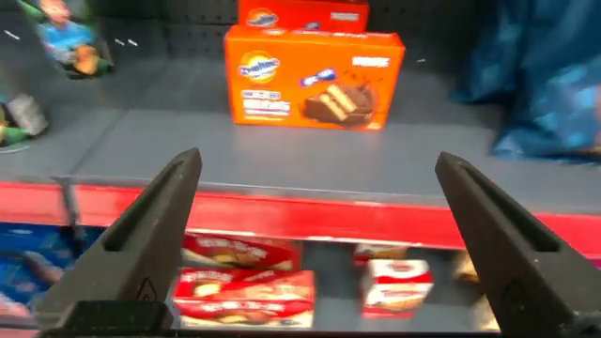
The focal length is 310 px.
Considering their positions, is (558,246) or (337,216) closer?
(558,246)

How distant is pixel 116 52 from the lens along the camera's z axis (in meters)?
0.49

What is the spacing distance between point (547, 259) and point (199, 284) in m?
0.51

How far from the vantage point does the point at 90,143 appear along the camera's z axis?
1.073ft

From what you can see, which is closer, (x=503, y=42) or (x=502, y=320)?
(x=502, y=320)

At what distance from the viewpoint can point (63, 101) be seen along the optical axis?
1.264 ft

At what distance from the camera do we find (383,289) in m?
0.50

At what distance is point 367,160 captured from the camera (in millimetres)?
324

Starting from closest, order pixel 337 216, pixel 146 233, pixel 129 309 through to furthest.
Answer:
pixel 129 309
pixel 146 233
pixel 337 216

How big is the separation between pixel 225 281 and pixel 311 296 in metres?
0.14

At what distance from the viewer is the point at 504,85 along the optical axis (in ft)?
1.30

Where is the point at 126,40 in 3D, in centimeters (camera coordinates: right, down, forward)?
(-26.8, -19.5, 47.8)

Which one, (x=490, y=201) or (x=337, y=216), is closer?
(x=490, y=201)

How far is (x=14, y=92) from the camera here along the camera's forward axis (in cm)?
29.5

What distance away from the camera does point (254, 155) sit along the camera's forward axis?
1.046 ft

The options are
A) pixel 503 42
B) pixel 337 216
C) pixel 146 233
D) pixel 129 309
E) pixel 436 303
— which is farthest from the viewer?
pixel 436 303

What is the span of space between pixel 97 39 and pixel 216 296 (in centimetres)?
41.0

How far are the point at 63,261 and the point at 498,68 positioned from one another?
0.79 meters

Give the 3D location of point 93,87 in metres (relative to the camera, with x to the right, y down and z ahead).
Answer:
(-0.275, -0.105, 0.412)

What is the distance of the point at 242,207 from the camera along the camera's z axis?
0.934 ft

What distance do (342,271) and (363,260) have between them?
0.05 metres

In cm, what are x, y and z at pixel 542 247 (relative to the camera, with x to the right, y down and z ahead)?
(6.3, 2.1, 8.0)

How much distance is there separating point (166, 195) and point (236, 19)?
1.396 feet
